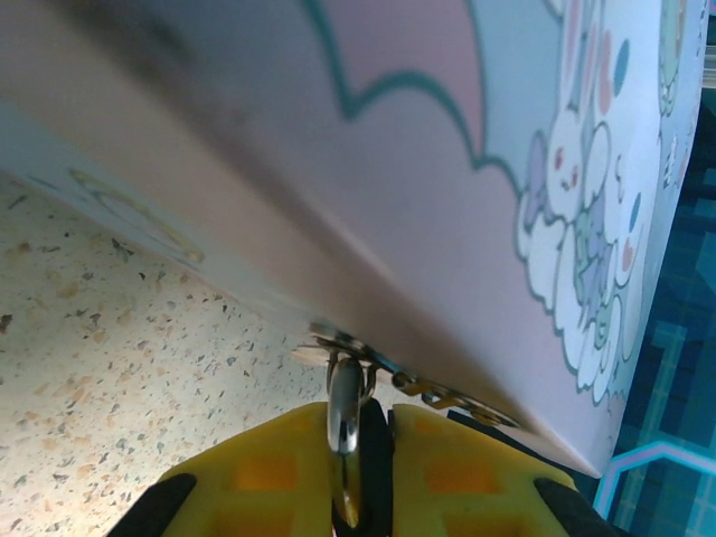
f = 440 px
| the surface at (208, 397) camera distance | 14 cm |
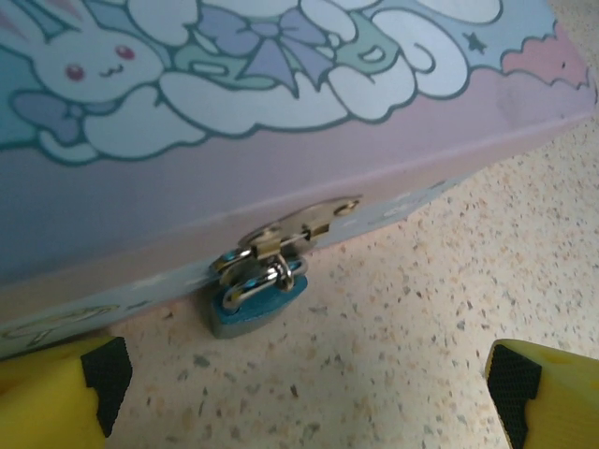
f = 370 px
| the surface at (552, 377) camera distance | 7 cm |
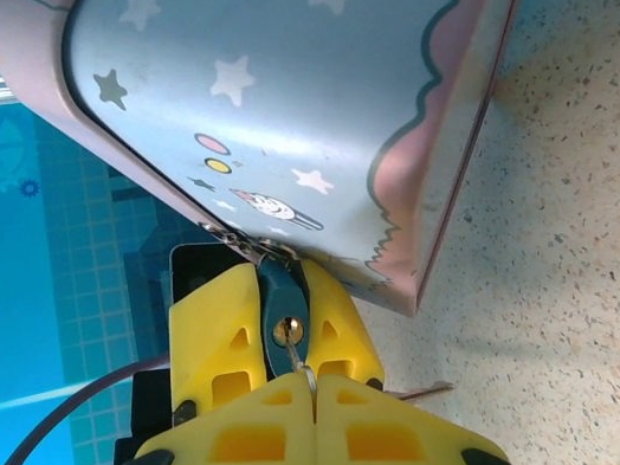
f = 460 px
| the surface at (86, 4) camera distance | 7 cm |
